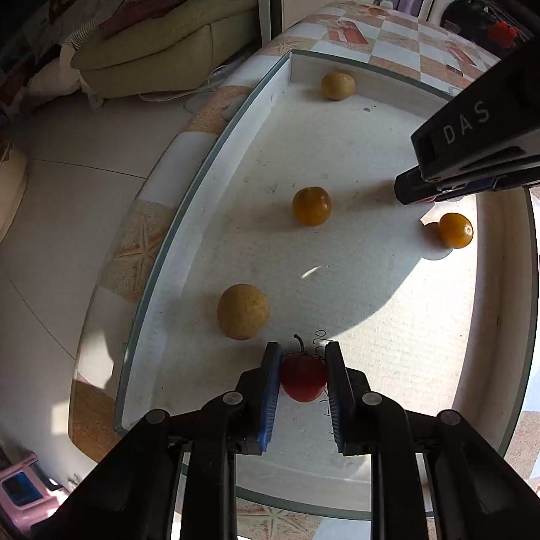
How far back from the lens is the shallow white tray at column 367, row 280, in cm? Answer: 13.9 centimeters
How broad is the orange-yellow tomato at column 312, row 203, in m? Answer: 0.021 meters
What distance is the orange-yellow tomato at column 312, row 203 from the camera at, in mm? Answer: 128 millimeters
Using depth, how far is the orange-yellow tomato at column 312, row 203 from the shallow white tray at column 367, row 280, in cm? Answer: 5.1 centimeters
